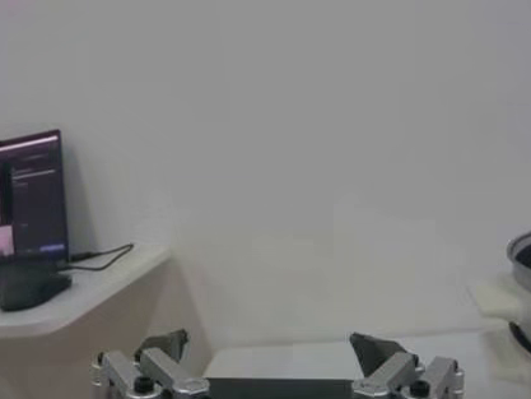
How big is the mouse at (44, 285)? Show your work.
Physical span ≈ 9.0 cm
Edge pixels: (1, 296), (70, 280)
Span in the image = √((70 - 1)² + (296 - 280)²) = 71 px
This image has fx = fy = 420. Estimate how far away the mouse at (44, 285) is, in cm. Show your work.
Distance from the camera = focal length · physical span / span in the image = 420 · 9.0 / 71 = 53.2 cm
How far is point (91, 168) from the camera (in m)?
0.81
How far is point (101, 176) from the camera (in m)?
0.81
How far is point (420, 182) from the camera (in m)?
0.68
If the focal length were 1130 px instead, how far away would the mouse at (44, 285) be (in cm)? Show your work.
Distance from the camera = focal length · physical span / span in the image = 1130 · 9.0 / 71 = 143.2 cm
